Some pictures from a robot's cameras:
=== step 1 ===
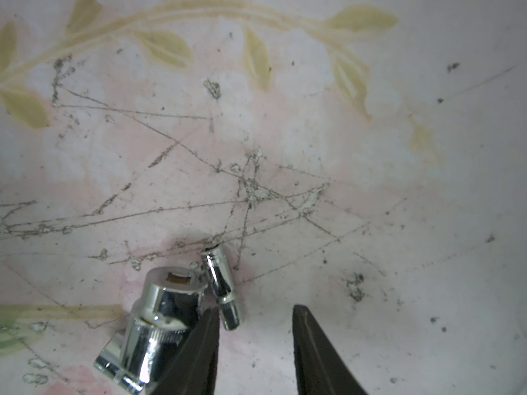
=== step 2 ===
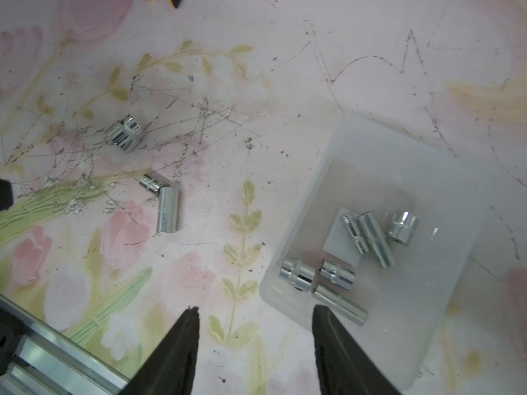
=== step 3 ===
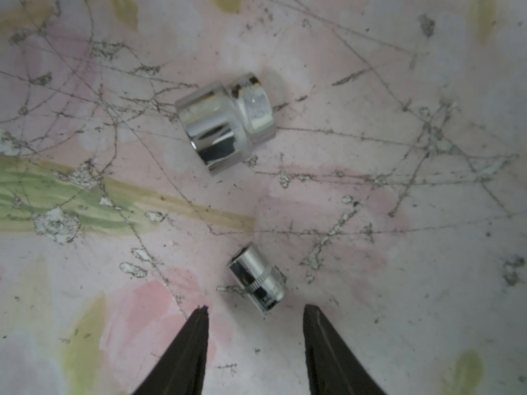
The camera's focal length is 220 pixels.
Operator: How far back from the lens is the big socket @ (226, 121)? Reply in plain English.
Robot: Its depth is about 8.0 cm.
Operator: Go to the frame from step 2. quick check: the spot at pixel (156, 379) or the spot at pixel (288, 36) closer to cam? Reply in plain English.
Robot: The spot at pixel (156, 379) is nearer.
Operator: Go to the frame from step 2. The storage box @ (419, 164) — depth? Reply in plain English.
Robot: The storage box @ (419, 164) sits about 22.9 cm away.
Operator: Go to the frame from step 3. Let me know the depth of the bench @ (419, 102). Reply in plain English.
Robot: Around 10.4 cm.
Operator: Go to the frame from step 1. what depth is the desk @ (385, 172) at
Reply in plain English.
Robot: Estimated at 10.3 cm.
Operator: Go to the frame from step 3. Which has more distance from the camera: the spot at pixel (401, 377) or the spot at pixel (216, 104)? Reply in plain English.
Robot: The spot at pixel (401, 377), it's more distant.
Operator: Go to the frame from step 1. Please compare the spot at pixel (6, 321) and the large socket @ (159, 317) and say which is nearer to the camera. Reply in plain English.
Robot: The large socket @ (159, 317) is closer.
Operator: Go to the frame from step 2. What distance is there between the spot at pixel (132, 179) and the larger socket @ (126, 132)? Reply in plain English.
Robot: I get 5.2 cm.
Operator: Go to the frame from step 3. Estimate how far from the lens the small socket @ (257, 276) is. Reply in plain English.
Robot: Looks like 9.7 cm.
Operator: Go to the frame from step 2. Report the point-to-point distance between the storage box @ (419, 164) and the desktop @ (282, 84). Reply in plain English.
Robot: Close to 16.3 cm.
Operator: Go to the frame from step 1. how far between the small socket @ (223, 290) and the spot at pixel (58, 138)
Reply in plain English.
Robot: roughly 11.0 cm
